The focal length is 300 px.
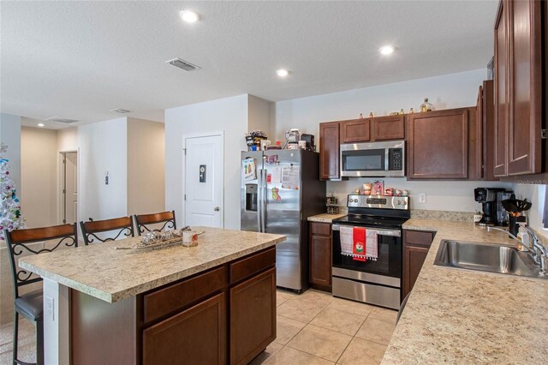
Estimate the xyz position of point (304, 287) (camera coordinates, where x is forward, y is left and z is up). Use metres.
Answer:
(3.67, -0.38, -1.30)

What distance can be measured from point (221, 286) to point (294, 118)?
316cm

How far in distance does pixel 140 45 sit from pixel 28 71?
1.68 metres

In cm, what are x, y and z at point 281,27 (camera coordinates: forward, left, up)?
(239, -6, 125)

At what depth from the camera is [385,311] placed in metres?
3.12

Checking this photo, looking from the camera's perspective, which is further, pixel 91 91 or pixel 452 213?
pixel 91 91

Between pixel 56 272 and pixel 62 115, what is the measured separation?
5.29m

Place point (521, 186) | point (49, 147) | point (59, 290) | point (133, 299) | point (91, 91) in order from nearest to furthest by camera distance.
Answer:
point (133, 299), point (59, 290), point (521, 186), point (91, 91), point (49, 147)

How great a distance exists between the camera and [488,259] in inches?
81.6

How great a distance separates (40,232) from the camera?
2029mm

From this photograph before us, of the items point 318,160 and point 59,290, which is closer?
point 59,290

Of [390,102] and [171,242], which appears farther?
[390,102]

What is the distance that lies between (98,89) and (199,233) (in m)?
2.87

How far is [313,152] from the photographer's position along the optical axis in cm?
384

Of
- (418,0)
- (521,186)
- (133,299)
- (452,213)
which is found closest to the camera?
(133,299)

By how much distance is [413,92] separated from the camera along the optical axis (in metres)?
3.62

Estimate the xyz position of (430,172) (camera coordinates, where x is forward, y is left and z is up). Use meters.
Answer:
(3.24, -1.71, 0.11)

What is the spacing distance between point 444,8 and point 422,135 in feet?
4.68

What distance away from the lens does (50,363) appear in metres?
1.62

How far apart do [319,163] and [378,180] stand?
31.0 inches

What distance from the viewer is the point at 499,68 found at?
51.7 inches

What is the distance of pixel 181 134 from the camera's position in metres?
4.94

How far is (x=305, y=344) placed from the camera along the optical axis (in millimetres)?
2480
